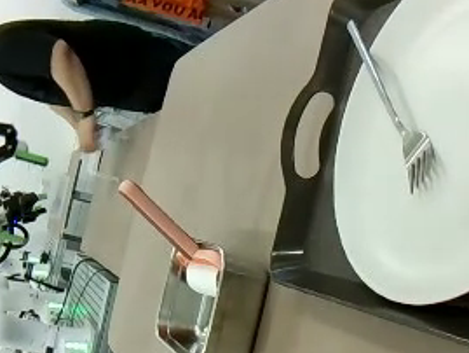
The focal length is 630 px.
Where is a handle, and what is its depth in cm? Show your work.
Pixel: (150, 212)
Opposite edges: (121, 182), (195, 254)
Size in pixels = √((195 − 121)² + (254 − 182)²) = 103 px
True size ≈ 11.0 cm
Distance = focal length × true size ÷ size in pixels = 630 × 11.0 ÷ 103 = 67.3 cm
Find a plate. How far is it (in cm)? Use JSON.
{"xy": [426, 247], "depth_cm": 41.5}
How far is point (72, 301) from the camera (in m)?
2.719
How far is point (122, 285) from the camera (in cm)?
121.2
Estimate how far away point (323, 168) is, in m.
0.586
